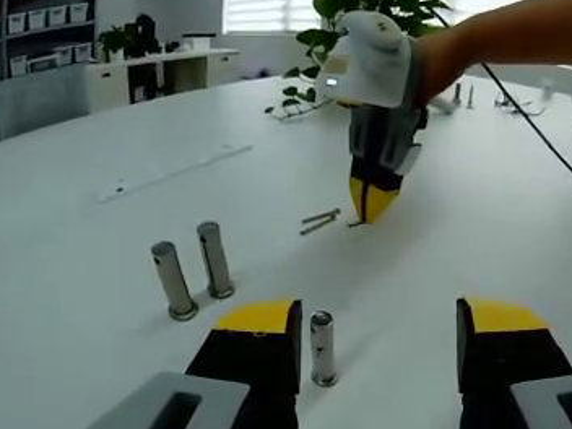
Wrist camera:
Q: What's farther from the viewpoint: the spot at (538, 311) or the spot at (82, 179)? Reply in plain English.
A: The spot at (82, 179) is further away.
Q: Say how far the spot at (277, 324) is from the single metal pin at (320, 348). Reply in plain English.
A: 10.3 cm or so.
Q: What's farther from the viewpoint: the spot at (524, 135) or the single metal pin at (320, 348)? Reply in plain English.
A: Looks like the spot at (524, 135).
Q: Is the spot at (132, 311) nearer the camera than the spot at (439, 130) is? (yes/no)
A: yes
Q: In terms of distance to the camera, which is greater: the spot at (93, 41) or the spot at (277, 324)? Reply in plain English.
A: Looks like the spot at (93, 41).
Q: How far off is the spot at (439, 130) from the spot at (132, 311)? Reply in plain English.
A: Estimated: 67.7 cm.
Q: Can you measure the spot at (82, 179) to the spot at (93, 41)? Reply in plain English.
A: 494.4 cm
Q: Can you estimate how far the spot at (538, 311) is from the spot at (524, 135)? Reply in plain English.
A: Best guess: 59.7 cm.
